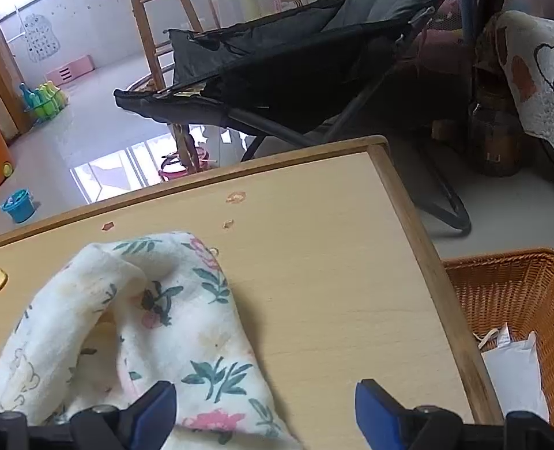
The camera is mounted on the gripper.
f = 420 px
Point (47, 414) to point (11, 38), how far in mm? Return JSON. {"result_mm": 4726}
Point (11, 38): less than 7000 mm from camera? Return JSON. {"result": true}
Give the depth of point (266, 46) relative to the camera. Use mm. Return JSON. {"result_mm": 1102}
